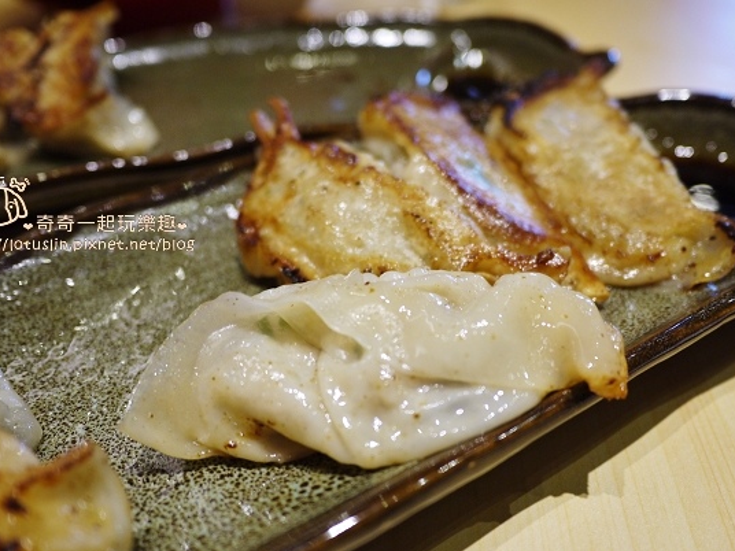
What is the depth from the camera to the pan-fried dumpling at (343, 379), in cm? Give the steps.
Edge pixels: (134, 388), (627, 364)
Physical size across the view ≈ 9.5 cm
Size in pixels = sqrt((627 - 134)^2 + (388 - 364)^2) = 494 px
Focal length ≈ 710 px
Depth = focal length * physical size / size in pixels = 710 * 9.5 / 494 = 13.7 cm
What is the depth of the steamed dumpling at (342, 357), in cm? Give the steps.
Edge pixels: (136, 382), (626, 360)
Physical size across the view ≈ 9.4 cm
Size in pixels = sqrt((626 - 136)^2 + (382 - 360)^2) = 490 px
Depth = focal length * physical size / size in pixels = 710 * 9.4 / 490 = 13.6 cm
